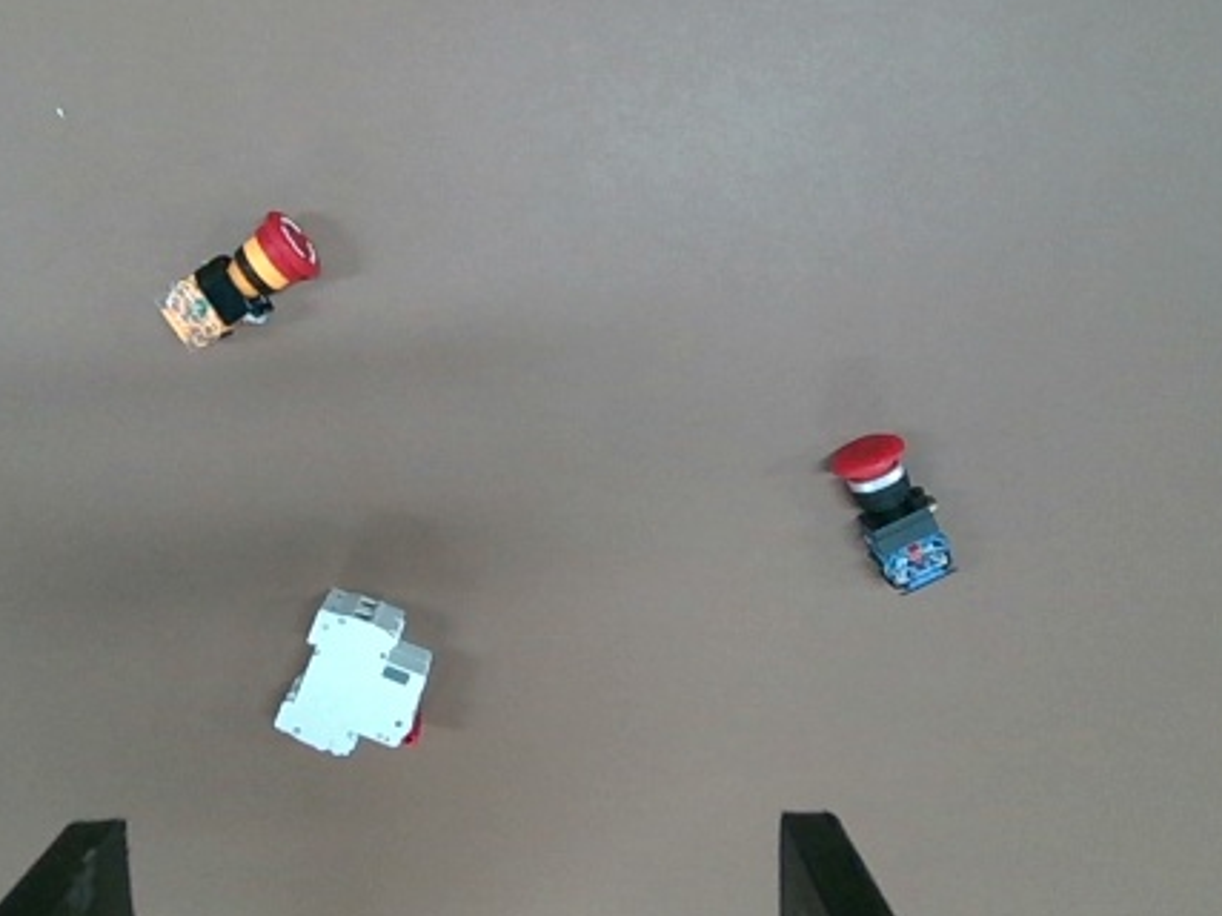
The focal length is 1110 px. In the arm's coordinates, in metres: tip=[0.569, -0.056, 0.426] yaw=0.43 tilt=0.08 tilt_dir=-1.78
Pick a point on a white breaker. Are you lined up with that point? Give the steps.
White breaker: pixel (359, 688)
Spot straight below the gripper: (535, 402)
Gap right in the image ≈ -0.094 m
Gap up in the image ≈ -0.145 m
Image right, in the arm's axes = (cos(yaw), sin(yaw)) = (cos(0.43), sin(0.43)) = (0.909, 0.417)
Image up, in the arm's axes = (-sin(yaw), cos(yaw)) = (-0.417, 0.909)
Move = gap right × image right + gap up × image up = -0.094 × (0.909, 0.417) + (-0.145) × (-0.417, 0.909) = (-0.025, -0.171) m
Target = tip + move = (0.569, -0.056) + (-0.025, -0.171) = (0.544, -0.227) m
Distance to move = √((-0.025)² + (-0.171)²) = 0.173 m
Lined up (within 0.02 m)? 0.173 ≥ 0.02, so no
